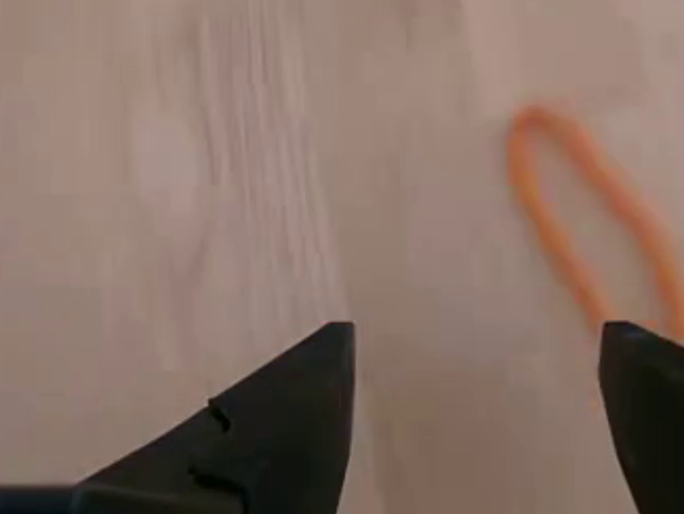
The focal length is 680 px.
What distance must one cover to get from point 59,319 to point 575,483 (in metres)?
0.14

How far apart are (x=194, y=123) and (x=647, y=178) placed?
12.5cm

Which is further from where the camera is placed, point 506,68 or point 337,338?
point 506,68

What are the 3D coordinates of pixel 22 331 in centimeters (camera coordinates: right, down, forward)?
(-7.7, 1.8, 17.3)

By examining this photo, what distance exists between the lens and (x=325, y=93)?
18.5 centimetres

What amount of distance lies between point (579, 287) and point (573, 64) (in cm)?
6.5

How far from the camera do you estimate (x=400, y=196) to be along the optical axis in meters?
0.18

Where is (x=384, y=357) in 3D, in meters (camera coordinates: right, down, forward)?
(0.011, 0.025, 0.174)

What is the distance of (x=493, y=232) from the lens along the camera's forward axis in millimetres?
180

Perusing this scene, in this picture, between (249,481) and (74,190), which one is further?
(74,190)

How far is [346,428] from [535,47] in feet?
0.45

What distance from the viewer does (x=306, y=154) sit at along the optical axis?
0.599 ft

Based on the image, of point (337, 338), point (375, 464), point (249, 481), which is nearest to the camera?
point (249, 481)

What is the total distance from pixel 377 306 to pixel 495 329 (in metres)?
0.03

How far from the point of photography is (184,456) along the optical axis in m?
0.07

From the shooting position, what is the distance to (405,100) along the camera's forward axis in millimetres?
186

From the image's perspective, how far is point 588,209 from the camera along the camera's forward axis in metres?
0.18

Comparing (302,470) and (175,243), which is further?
(175,243)

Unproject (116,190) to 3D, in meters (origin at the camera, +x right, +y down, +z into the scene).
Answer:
(-0.057, -0.017, 0.180)

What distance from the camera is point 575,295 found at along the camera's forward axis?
17.8 cm

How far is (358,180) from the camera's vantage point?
0.597ft

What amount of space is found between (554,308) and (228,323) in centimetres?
8.5

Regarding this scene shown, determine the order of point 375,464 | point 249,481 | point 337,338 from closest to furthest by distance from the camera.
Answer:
point 249,481 → point 337,338 → point 375,464
